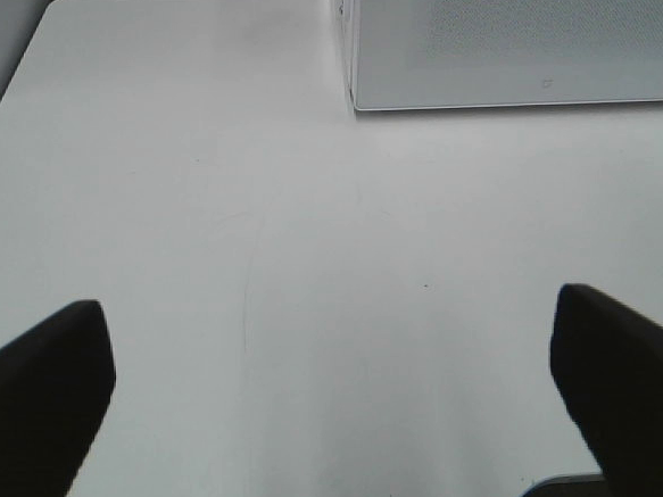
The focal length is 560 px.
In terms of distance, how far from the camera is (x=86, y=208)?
1.536 feet

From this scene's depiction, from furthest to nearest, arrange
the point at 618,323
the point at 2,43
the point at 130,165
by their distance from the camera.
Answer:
the point at 2,43
the point at 130,165
the point at 618,323

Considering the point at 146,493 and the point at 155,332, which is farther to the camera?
the point at 155,332

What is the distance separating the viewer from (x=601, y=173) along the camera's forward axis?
19.28 inches

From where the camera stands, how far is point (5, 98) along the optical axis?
55.3 centimetres

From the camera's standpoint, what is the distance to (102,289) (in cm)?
42.1

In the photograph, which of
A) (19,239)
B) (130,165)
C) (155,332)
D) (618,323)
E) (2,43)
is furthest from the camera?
(2,43)

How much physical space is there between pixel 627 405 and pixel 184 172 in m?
0.44

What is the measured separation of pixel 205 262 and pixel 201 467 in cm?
15.0

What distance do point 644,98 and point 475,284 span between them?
277 millimetres

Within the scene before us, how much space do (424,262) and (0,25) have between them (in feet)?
1.62

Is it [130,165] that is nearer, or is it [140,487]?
[140,487]

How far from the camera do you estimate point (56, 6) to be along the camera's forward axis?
2.145 feet

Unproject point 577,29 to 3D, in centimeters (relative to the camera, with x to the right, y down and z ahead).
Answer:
(20.8, -18.6, 46.9)

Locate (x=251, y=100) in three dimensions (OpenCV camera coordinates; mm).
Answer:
(-79, -147, 550)

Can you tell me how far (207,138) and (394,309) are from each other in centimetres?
24.3

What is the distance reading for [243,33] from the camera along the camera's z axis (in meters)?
0.62

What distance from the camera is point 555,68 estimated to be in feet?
1.64

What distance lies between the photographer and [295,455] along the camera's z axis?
0.35 m

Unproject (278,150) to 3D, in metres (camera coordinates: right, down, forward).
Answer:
(-0.049, -0.090, 0.509)

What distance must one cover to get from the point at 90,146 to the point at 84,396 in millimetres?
454

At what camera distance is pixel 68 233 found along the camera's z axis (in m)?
0.45

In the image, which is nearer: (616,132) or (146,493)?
(146,493)
